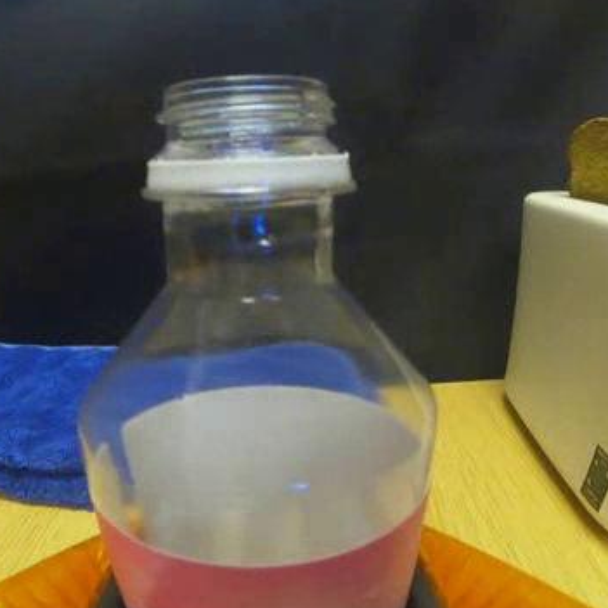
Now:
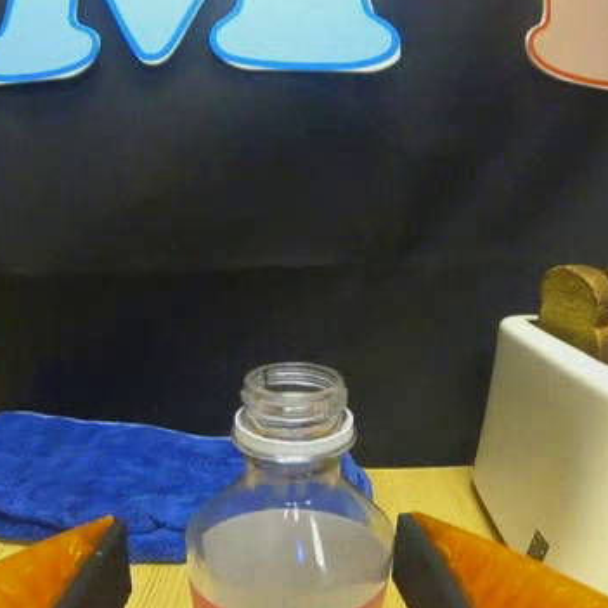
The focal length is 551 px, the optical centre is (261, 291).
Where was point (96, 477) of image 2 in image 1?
[56, 406]
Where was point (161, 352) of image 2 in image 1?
[132, 261]
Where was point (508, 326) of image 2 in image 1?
[535, 200]
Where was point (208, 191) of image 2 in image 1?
[173, 72]
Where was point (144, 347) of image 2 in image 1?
[112, 256]
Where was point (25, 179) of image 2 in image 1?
out of view
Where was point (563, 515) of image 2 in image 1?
out of view
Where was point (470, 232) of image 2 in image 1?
[477, 107]
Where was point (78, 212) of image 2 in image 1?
[30, 110]
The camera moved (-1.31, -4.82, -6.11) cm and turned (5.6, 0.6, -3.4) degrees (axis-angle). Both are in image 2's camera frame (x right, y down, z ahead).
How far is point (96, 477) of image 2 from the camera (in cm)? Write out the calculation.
In image 1: (56, 406)
Lens distortion: too large to triangulate
Depth ≈ 35.4 cm
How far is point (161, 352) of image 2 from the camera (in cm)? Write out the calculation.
In image 1: (132, 261)
Lens distortion: too large to triangulate
Depth ≈ 43.7 cm
